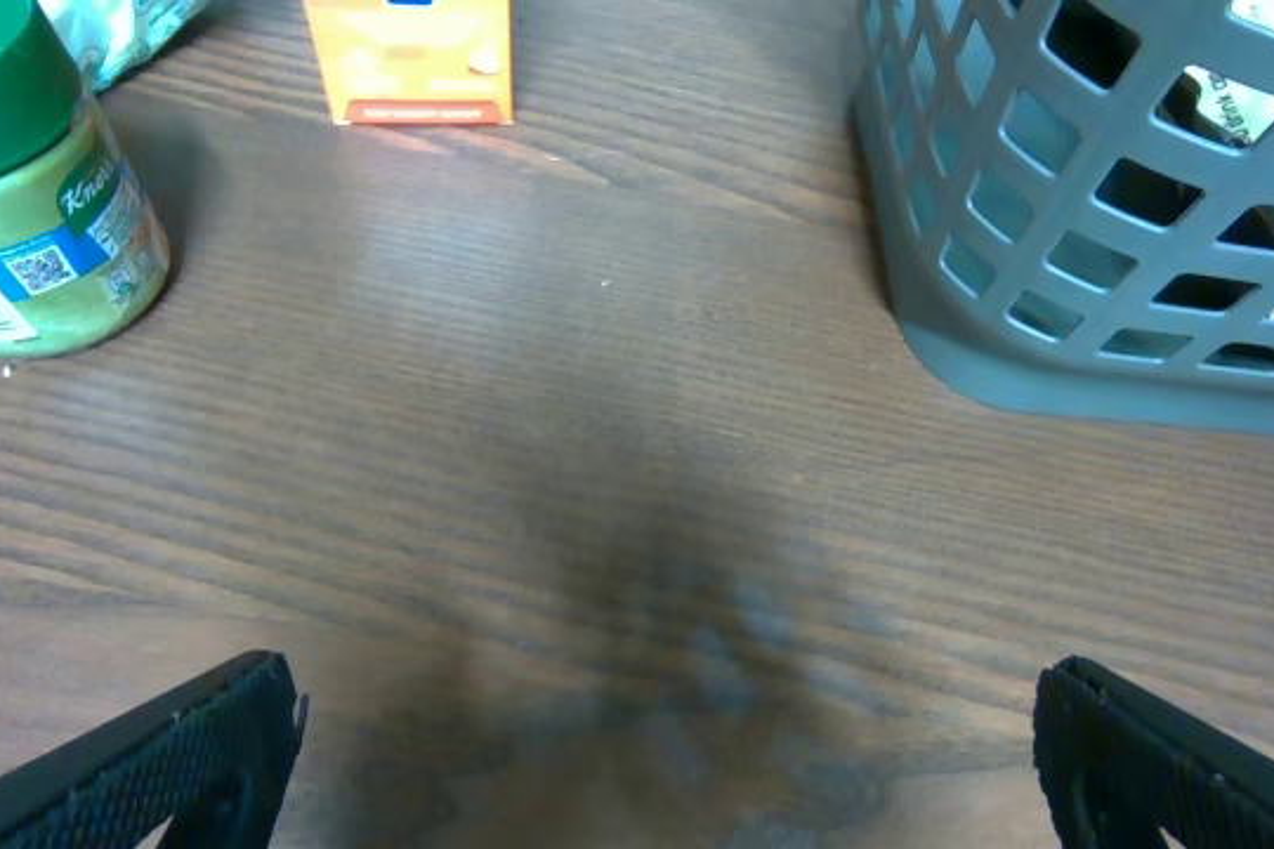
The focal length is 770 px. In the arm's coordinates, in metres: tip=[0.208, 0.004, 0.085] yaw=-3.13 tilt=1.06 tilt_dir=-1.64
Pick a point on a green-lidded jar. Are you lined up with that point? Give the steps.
Green-lidded jar: pixel (36, 255)
Going straight down, the gripper lands at: (599, 809)
Error right in the picture ≈ -0.151 m
Error up in the picture ≈ 0.117 m
Picture right, in the arm's axes = (cos(yaw), sin(yaw)) = (cos(-3.13), sin(-3.13)) = (-1.000, -0.012)
Picture up, in the arm's axes = (-sin(yaw), cos(yaw)) = (0.012, -1.000)
Move = error right × picture right + error up × picture up = -0.151 × (-1.000, -0.012) + 0.117 × (0.012, -1.000) = (0.152, -0.115) m
Target = tip + move = (0.208, 0.004) + (0.152, -0.115) = (0.360, -0.111) m
Length of the move = √(0.152² + (-0.115)²) = 0.191 m
Lined up (within 0.02 m)? 0.191 ≥ 0.02, so no
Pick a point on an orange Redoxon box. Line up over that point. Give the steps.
Orange Redoxon box: pixel (414, 55)
Going straight down, the gripper lands at: (599, 809)
Error right in the picture ≈ -0.080 m
Error up in the picture ≈ 0.235 m
Picture right, in the arm's axes = (cos(yaw), sin(yaw)) = (cos(-3.13), sin(-3.13)) = (-1.000, -0.012)
Picture up, in the arm's axes = (-sin(yaw), cos(yaw)) = (0.012, -1.000)
Move = error right × picture right + error up × picture up = -0.080 × (-1.000, -0.012) + 0.235 × (0.012, -1.000) = (0.083, -0.234) m
Target = tip + move = (0.208, 0.004) + (0.083, -0.234) = (0.291, -0.230) m
Length of the move = √(0.083² + (-0.234)²) = 0.248 m
Lined up already (within 0.02 m)? 0.248 ≥ 0.02, so no
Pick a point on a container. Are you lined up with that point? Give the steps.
Container: pixel (1100, 272)
Going straight down, the gripper lands at: (599, 809)
Error right in the picture ≈ 0.131 m
Error up in the picture ≈ 0.131 m
Picture right, in the arm's axes = (cos(yaw), sin(yaw)) = (cos(-3.13), sin(-3.13)) = (-1.000, -0.012)
Picture up, in the arm's axes = (-sin(yaw), cos(yaw)) = (0.012, -1.000)
Move = error right × picture right + error up × picture up = 0.131 × (-1.000, -0.012) + 0.131 × (0.012, -1.000) = (-0.129, -0.133) m
Target = tip + move = (0.208, 0.004) + (-0.129, -0.133) = (0.079, -0.129) m
Length of the move = √((-0.129)² + (-0.133)²) = 0.185 m
Lined up (within 0.02 m)? 0.185 ≥ 0.02, so no
